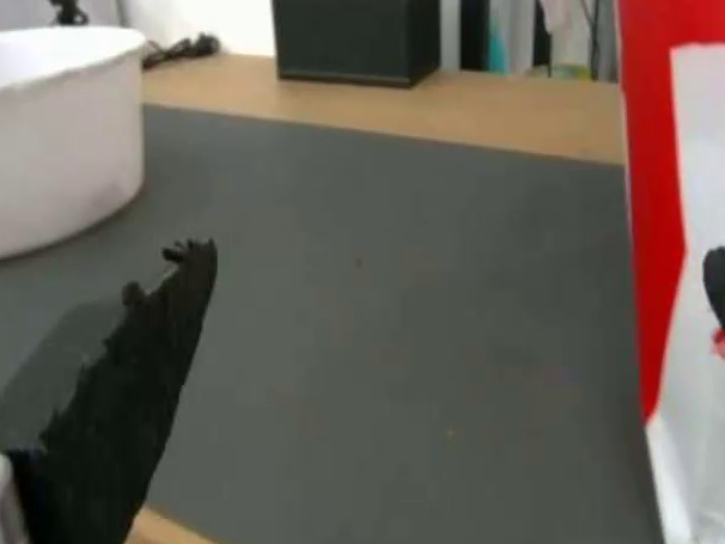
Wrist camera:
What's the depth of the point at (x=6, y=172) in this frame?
40.5 centimeters
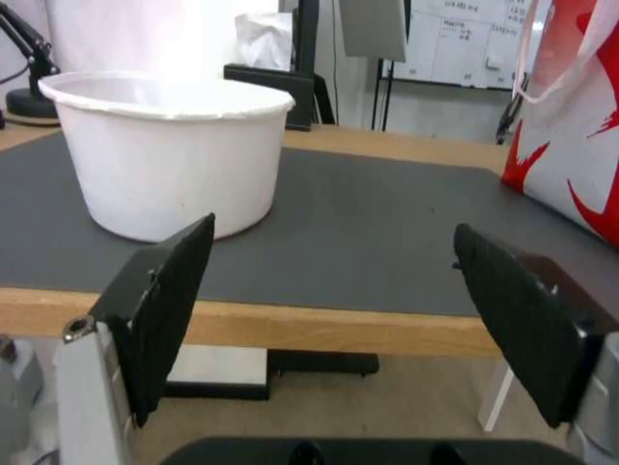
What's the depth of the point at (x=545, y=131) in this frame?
42.7 centimeters
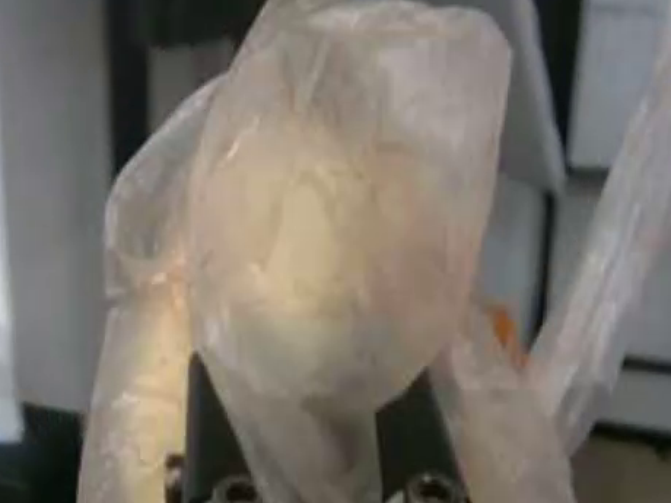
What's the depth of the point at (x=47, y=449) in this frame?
70.5 centimeters
